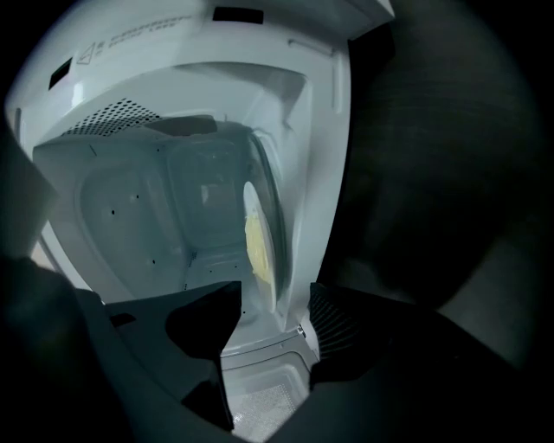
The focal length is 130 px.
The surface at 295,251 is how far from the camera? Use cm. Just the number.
9.6

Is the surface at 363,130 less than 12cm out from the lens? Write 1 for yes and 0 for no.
1

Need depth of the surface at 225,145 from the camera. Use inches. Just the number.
9.5

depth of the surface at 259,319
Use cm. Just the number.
19.5

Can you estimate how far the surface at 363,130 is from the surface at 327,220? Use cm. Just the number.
7.4

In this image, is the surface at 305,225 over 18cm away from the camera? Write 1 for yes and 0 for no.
0

